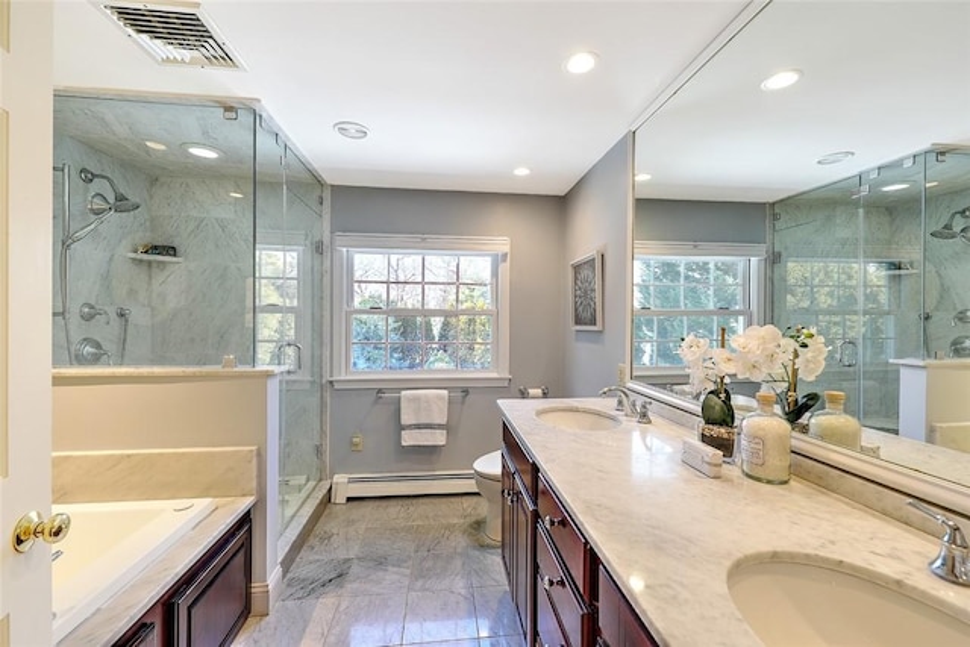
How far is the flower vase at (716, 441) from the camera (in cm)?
120.6
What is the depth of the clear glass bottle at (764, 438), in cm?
103.6
